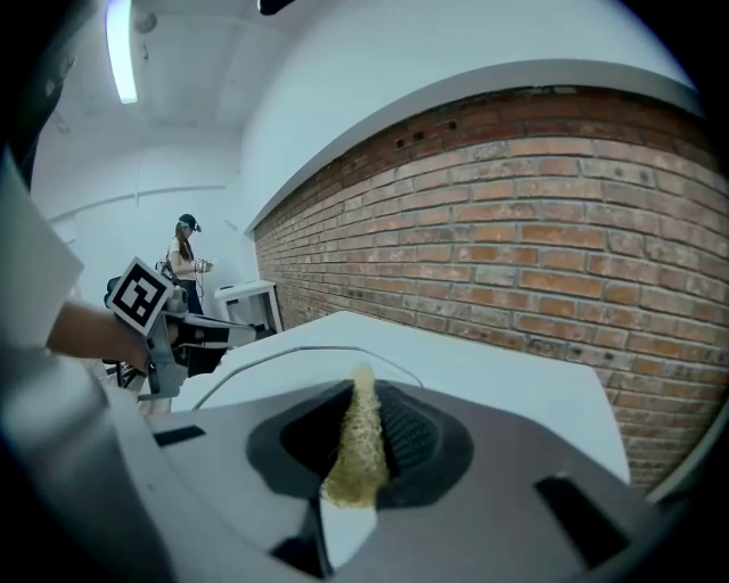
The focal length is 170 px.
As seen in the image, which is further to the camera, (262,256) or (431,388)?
(262,256)

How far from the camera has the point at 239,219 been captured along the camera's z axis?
1970 millimetres

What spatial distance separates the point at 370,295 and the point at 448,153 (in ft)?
1.96

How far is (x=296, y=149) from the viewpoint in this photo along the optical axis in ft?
2.29

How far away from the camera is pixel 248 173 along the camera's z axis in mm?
1404

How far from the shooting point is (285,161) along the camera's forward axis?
2.638 ft

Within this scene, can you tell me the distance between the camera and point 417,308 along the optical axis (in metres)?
0.60

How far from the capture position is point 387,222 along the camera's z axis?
61.3 cm

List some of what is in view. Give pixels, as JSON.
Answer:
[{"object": "brick wall", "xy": [548, 239]}, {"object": "yellow sponge", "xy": [355, 450]}, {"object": "person", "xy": [186, 256]}]

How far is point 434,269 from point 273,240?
152.6 centimetres

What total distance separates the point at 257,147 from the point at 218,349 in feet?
6.14

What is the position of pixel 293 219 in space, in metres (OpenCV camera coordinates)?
(-0.514, -0.549, 1.140)

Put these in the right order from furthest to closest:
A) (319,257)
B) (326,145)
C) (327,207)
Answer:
(319,257) → (327,207) → (326,145)

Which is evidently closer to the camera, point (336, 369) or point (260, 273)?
point (336, 369)

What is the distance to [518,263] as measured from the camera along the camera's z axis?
0.35 m

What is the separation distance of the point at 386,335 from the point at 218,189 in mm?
2846

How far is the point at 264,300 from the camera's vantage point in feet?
7.14

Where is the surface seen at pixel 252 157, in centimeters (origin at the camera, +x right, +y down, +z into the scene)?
(-112.0, -137.5, 127.2)
